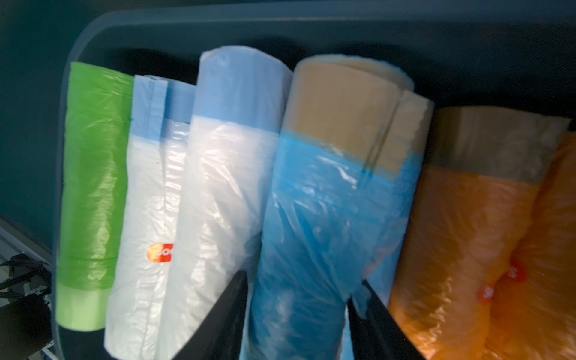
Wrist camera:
In the left-right direction, the roll @ (244, 79) is displaced from the claw by 2.2 cm left.
In the gripper frame, the vertical correction needed to align with the roll @ (244, 79) is 8.3 cm up.
Measured along the approach axis, the fingertips are short of the roll @ (244, 79) by 2.6 cm.
